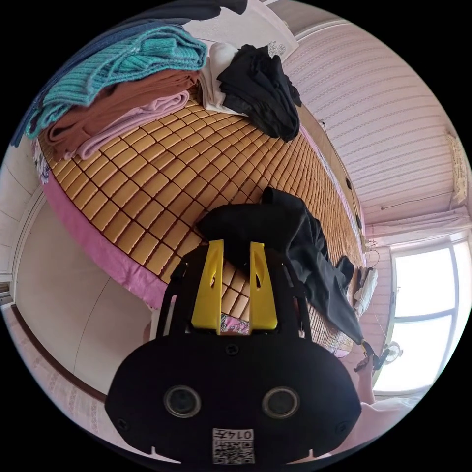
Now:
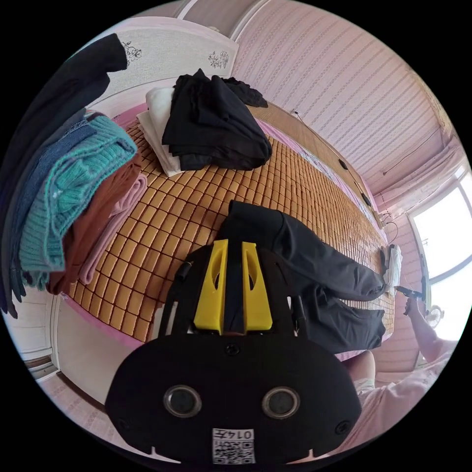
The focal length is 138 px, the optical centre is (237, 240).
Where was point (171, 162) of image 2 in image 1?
[216, 96]
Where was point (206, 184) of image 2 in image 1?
[236, 129]
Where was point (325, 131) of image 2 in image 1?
[343, 149]
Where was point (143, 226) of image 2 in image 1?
[168, 131]
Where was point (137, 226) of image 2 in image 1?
[161, 129]
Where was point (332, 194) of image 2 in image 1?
[333, 198]
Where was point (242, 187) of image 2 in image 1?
[265, 147]
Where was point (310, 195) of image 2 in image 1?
[317, 186]
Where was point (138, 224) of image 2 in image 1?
[164, 128]
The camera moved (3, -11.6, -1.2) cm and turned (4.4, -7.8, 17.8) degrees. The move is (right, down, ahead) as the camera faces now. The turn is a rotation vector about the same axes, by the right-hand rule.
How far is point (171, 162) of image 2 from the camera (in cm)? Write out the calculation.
Match in image 1: (216, 96)
Lens distortion: too large to triangulate
Depth by eye ≈ 25.2 cm
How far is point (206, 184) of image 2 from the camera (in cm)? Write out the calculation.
Match in image 1: (236, 129)
Lens distortion: too large to triangulate
Depth by eye ≈ 32.3 cm
